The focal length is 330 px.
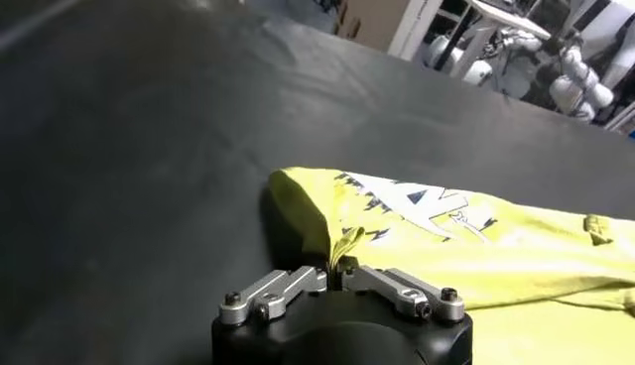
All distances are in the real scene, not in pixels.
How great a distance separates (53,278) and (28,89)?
17.0 cm

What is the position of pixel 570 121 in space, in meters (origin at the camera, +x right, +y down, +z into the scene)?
(0.509, -0.125, 0.651)

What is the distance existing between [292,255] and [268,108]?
174 mm

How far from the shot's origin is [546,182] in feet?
1.448

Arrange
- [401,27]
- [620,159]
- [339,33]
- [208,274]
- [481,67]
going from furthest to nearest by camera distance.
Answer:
[481,67] → [339,33] → [401,27] → [620,159] → [208,274]

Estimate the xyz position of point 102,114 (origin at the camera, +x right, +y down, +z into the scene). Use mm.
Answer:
(-172, -55, 258)

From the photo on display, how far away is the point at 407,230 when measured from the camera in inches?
10.95

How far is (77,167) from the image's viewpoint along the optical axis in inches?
8.59

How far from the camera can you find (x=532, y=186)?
0.419 m

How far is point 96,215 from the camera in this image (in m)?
0.199

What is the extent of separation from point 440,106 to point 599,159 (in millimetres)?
329

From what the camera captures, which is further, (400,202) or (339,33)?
(339,33)

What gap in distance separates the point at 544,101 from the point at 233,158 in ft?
7.863

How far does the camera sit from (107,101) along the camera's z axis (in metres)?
0.269

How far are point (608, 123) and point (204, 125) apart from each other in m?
4.458

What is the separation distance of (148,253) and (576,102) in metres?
2.353

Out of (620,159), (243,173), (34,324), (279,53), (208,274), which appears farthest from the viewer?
(620,159)

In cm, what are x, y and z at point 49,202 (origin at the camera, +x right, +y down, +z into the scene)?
(-16.2, 1.2, 19.4)

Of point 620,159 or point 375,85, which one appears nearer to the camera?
point 375,85

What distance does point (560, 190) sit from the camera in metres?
0.439

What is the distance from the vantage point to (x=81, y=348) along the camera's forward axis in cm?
15.3

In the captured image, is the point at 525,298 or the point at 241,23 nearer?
the point at 525,298

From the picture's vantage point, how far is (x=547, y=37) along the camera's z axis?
52.29 inches
